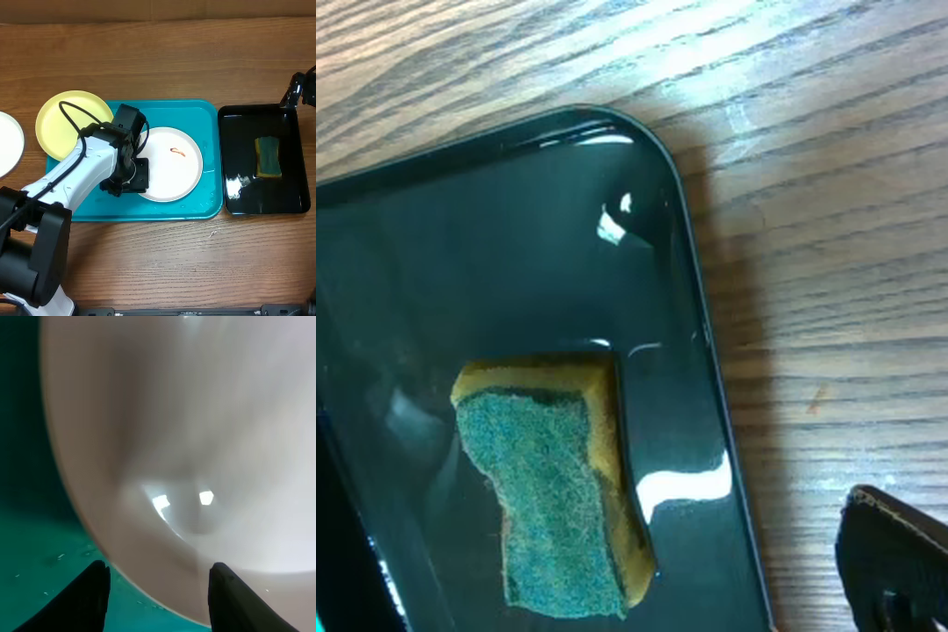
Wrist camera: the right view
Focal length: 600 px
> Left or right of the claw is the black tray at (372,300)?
left
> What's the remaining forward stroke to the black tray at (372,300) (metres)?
about 0.140m
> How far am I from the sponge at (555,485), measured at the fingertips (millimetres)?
about 109mm
